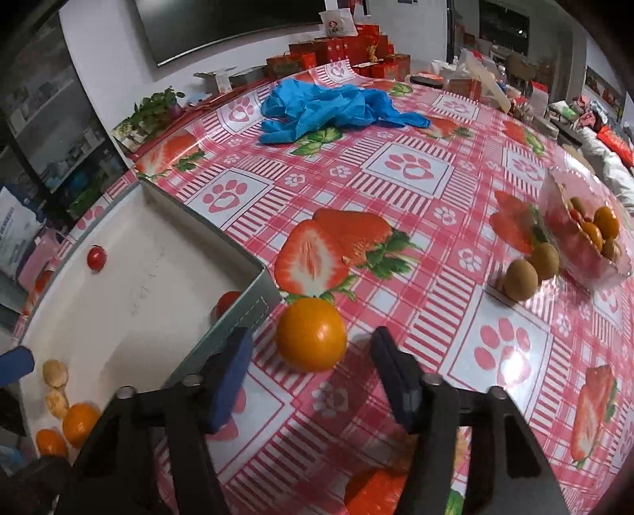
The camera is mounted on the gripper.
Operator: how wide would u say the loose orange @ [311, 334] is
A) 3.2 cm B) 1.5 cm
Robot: A) 3.2 cm
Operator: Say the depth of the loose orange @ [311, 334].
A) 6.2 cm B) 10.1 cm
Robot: B) 10.1 cm
